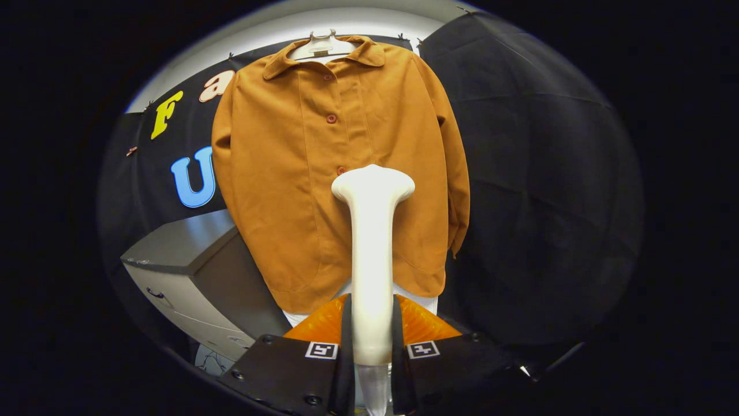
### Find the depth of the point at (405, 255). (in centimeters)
33.0 centimeters.

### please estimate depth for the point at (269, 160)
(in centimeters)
25.9 centimeters.

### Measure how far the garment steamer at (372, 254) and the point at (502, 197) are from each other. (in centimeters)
60.9 centimeters.

